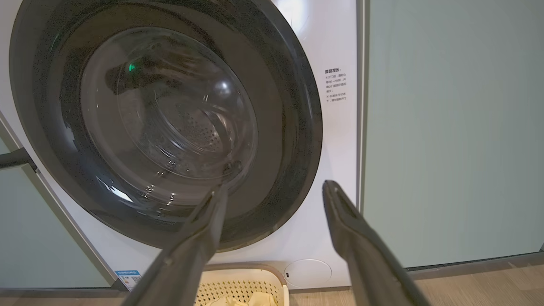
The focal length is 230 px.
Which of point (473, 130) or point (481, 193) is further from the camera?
point (481, 193)

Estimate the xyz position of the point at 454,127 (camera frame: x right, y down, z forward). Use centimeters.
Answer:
(28.2, -3.9, 35.1)

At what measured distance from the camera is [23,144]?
40.8cm

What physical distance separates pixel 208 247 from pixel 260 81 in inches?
10.34

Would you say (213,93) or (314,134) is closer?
(314,134)

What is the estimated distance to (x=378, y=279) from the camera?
0.061 m

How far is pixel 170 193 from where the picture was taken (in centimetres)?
44.7

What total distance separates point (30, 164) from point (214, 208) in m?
0.562

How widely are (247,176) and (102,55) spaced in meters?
0.281

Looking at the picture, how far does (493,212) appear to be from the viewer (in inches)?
16.84

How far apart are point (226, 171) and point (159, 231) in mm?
175

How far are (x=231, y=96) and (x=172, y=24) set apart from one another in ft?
0.388

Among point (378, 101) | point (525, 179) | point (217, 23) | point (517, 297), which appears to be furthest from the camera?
point (517, 297)

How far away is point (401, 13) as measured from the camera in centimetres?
28.4

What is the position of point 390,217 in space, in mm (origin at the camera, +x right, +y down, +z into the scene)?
(226, 124, 436)

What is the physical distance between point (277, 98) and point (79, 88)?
309mm

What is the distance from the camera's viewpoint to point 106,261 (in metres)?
0.542

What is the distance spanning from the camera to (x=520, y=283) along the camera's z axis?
0.500 meters

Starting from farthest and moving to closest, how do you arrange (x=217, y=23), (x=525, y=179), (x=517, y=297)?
(x=517, y=297)
(x=525, y=179)
(x=217, y=23)

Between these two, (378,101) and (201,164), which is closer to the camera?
(378,101)

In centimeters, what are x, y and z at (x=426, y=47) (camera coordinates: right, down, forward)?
(20.3, -13.9, 30.0)

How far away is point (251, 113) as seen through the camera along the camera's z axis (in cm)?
35.4

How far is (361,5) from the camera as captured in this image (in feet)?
0.927
